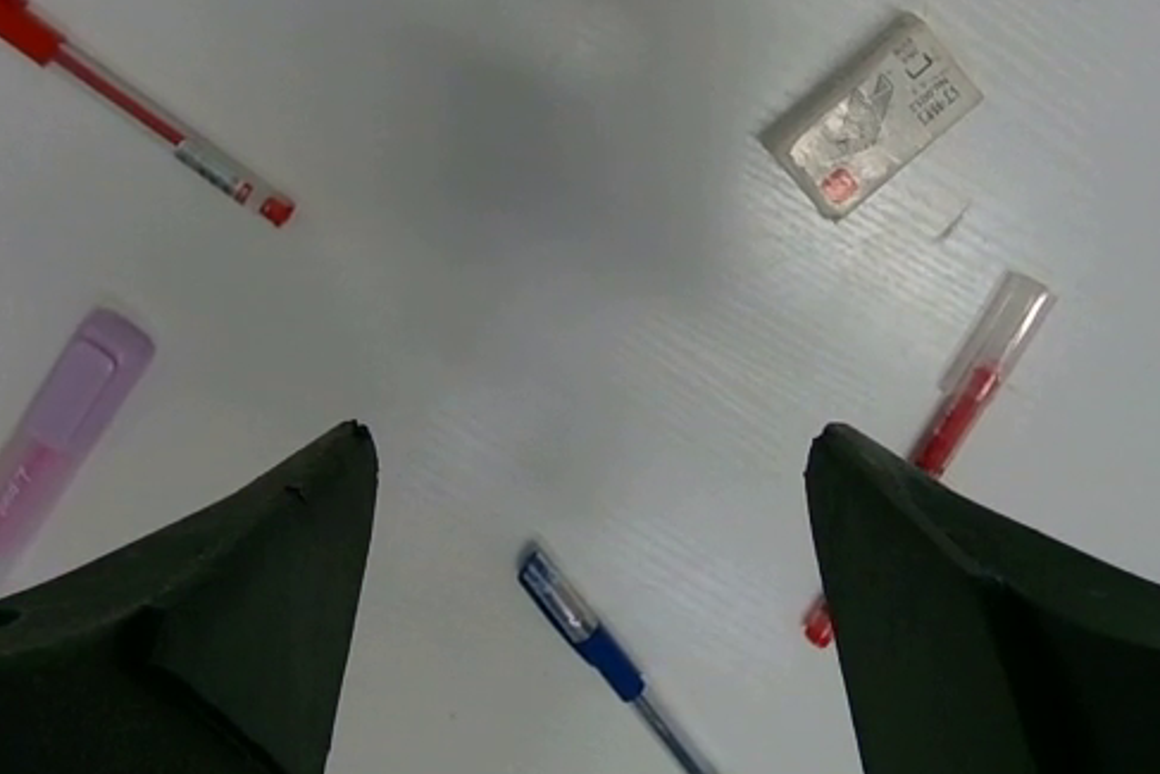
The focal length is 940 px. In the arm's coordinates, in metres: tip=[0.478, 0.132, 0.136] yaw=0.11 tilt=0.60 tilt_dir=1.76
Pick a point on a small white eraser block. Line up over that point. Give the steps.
Small white eraser block: at (875, 117)
Going straight down, the gripper lands at: (619, 253)
Error right in the image ≈ 0.073 m
Error up in the image ≈ 0.043 m
Image right, in the arm's axes = (cos(yaw), sin(yaw)) = (cos(0.11), sin(0.11)) = (0.994, 0.110)
Image up, in the arm's axes = (-sin(yaw), cos(yaw)) = (-0.110, 0.994)
Move = error right · image right + error up · image up = 0.073 · (0.994, 0.110) + 0.043 · (-0.110, 0.994) = (0.068, 0.051) m
Target = tip + move = (0.478, 0.132) + (0.068, 0.051) = (0.546, 0.183) m
Distance to move = √(0.068² + 0.051²) = 0.085 m
Lined up already (within 0.02 m)? 0.085 ≥ 0.02, so no
